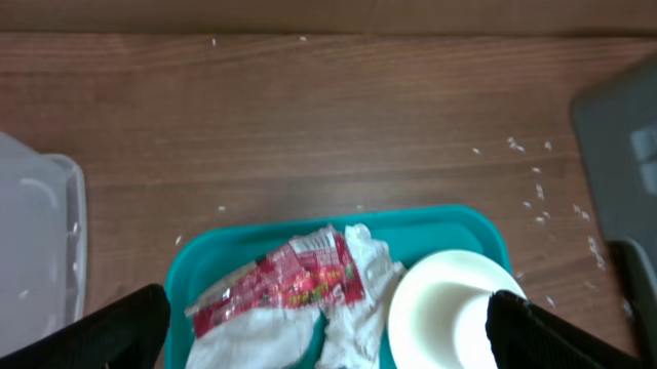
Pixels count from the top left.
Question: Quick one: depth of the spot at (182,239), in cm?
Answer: The camera is 29.8cm from the spot at (182,239).

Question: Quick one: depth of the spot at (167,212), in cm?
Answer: The camera is 30.3cm from the spot at (167,212).

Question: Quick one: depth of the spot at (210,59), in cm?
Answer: The camera is 34.8cm from the spot at (210,59).

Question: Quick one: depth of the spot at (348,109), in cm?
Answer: The camera is 34.9cm from the spot at (348,109).

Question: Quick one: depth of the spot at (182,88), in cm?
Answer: The camera is 33.7cm from the spot at (182,88).

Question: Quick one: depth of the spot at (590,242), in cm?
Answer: The camera is 33.7cm from the spot at (590,242).

